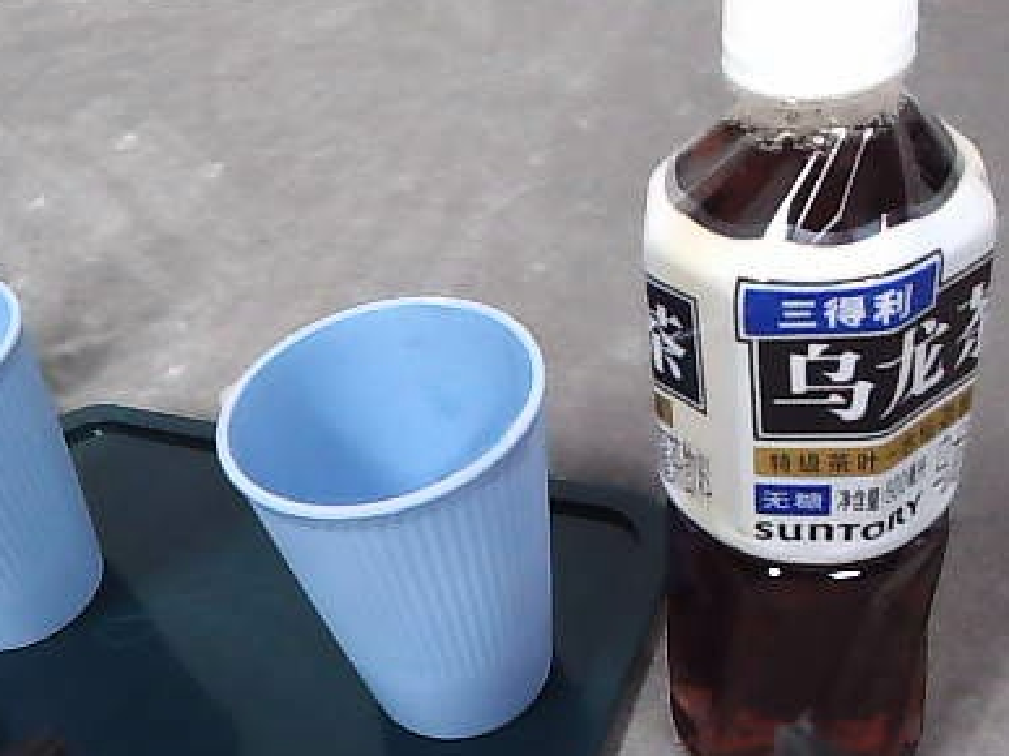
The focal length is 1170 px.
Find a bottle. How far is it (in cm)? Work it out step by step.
Location: (819, 235)
Opposite edges: (655, 380), (973, 380)
Span in the image = 973 - 655 = 318 px
Real span ≈ 5.8 cm
Depth = focal length * real span / span in the image = 1170 * 5.8 / 318 = 21.3 cm
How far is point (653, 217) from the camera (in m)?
0.217
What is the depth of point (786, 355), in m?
0.208
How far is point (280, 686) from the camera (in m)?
0.360
